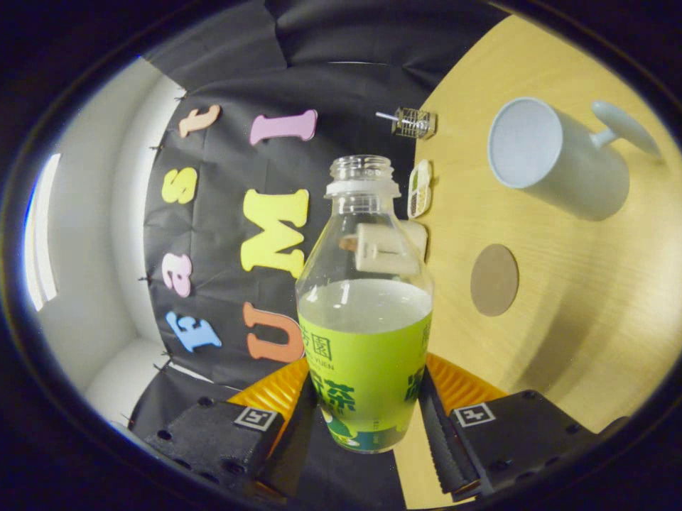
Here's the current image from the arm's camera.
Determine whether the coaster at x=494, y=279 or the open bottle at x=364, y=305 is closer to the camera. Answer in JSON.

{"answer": "open bottle"}

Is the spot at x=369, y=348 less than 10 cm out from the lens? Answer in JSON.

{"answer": true}

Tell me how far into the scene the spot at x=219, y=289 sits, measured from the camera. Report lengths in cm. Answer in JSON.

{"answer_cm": 88.2}

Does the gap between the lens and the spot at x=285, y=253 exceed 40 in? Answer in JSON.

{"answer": false}

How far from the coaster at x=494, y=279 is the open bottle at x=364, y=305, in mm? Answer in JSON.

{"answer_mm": 283}

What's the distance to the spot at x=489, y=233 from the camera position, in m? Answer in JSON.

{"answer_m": 0.300}

